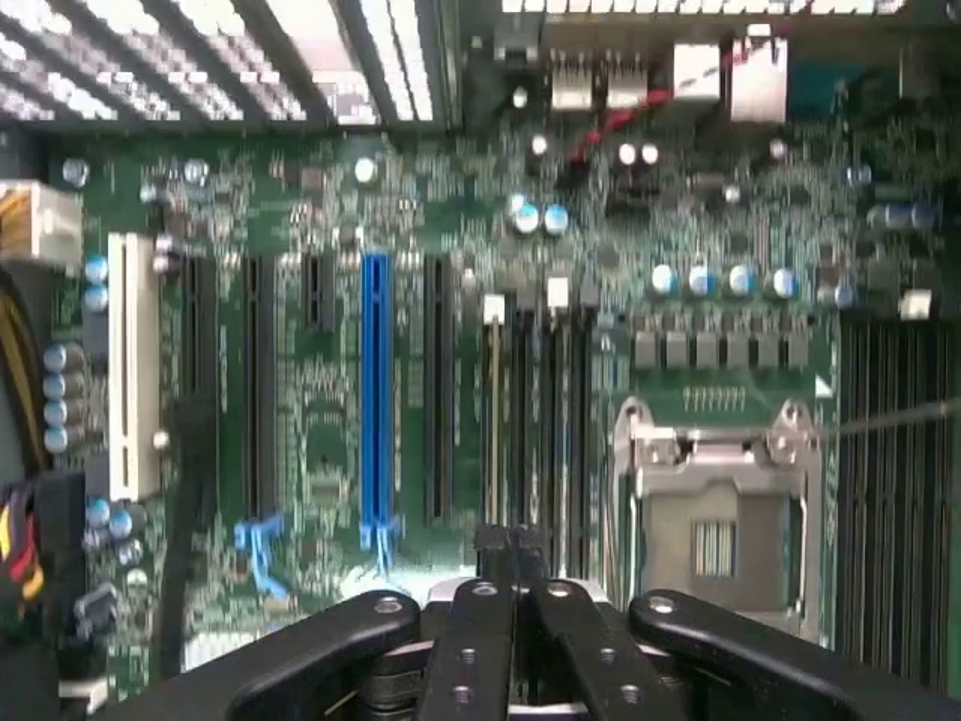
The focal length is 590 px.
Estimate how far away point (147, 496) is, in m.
0.207
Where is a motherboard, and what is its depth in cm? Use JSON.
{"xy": [368, 346], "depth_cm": 19.7}
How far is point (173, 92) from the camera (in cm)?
17.2
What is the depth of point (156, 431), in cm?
20.0
